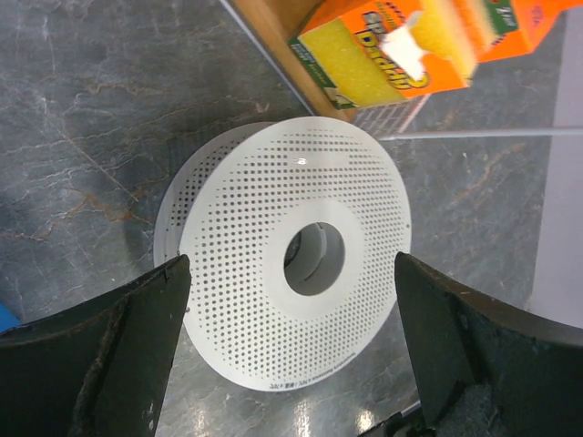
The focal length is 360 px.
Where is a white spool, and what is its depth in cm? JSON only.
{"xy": [276, 327], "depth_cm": 24.6}
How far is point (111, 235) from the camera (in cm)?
24.1
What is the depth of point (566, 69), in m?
0.549
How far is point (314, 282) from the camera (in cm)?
28.3
